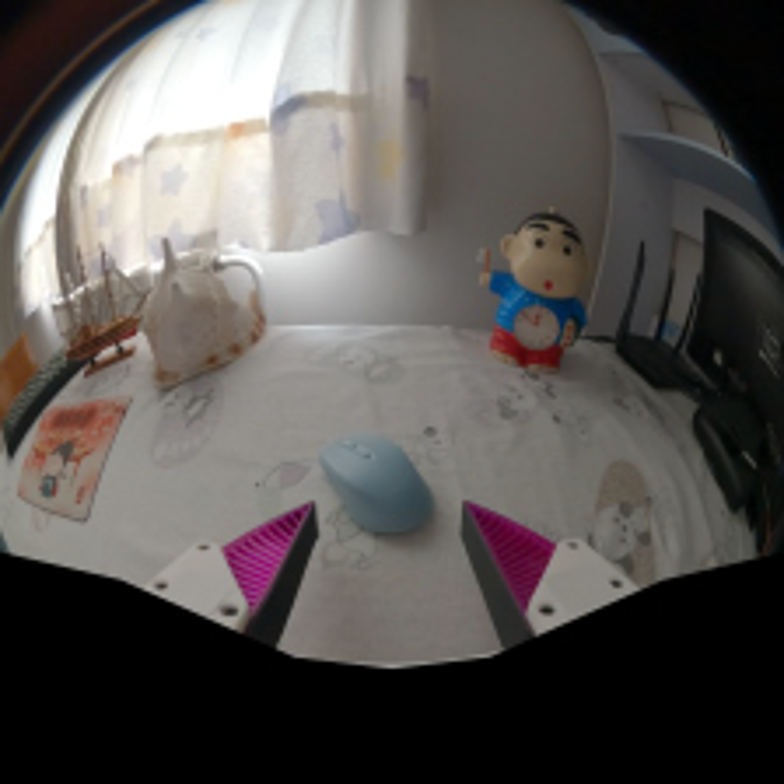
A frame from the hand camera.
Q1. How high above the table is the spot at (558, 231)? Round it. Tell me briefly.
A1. The spot at (558, 231) is 20 cm above the table.

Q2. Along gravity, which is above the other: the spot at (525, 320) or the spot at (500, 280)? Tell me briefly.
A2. The one that's higher is the spot at (500, 280).

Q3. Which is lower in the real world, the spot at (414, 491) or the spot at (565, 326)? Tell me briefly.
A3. The one that's lower is the spot at (414, 491).

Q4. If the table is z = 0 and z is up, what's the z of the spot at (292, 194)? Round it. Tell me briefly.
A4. Measured up from the table, the spot at (292, 194) is at 21 cm.

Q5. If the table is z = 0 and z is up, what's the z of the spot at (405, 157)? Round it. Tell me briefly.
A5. The spot at (405, 157) is 28 cm above the table.

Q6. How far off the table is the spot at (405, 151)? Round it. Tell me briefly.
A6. Measured up from the table, the spot at (405, 151) is at 29 cm.

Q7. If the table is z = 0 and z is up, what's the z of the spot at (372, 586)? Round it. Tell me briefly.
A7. The spot at (372, 586) is 0 cm above the table.

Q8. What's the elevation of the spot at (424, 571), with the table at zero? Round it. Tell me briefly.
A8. Measured up from the table, the spot at (424, 571) is at 0 cm.

